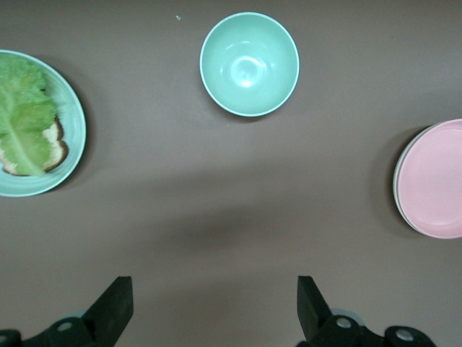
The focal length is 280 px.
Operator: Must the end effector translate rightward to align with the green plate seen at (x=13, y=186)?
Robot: no
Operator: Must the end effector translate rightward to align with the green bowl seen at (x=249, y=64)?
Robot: yes
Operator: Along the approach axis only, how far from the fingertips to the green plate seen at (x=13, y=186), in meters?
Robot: 0.245 meters
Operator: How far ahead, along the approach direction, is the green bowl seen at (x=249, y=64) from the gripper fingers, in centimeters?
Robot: 26.6 centimeters
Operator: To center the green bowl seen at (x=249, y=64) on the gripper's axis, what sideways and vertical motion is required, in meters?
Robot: right: 0.034 meters and up: 0.204 meters
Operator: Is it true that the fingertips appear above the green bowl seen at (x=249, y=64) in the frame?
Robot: no
